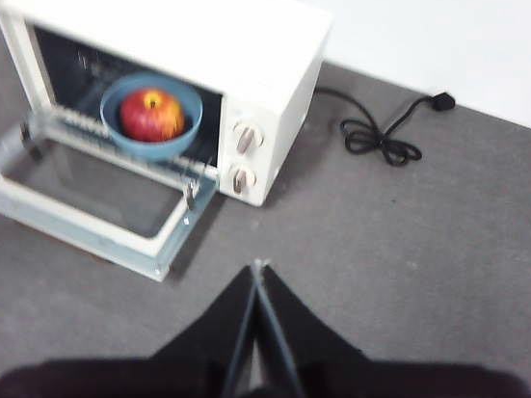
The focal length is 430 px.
Grasp planning: width of the apple?
Answer:
around 7.6cm
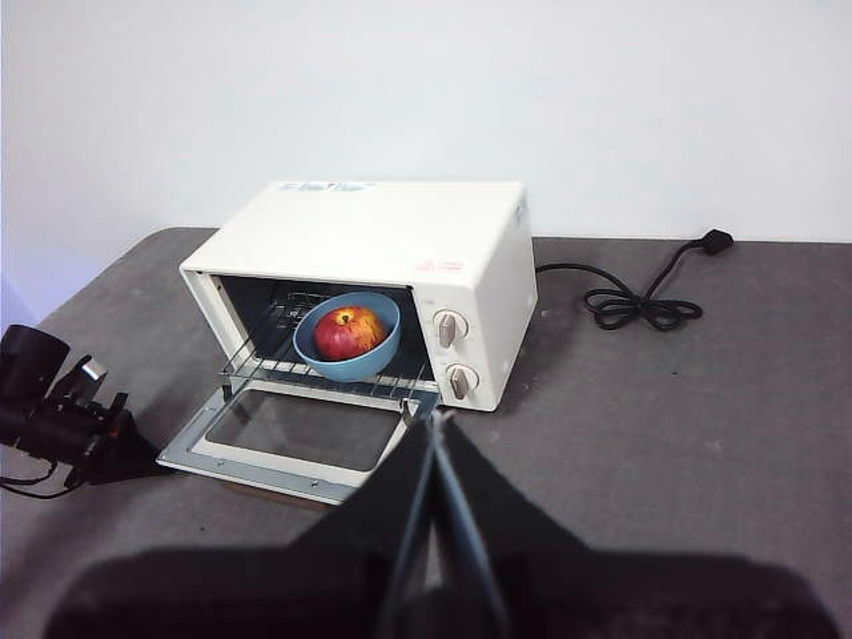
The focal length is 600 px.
Grasp planning: width of the blue bowl?
Answer:
around 12.1cm
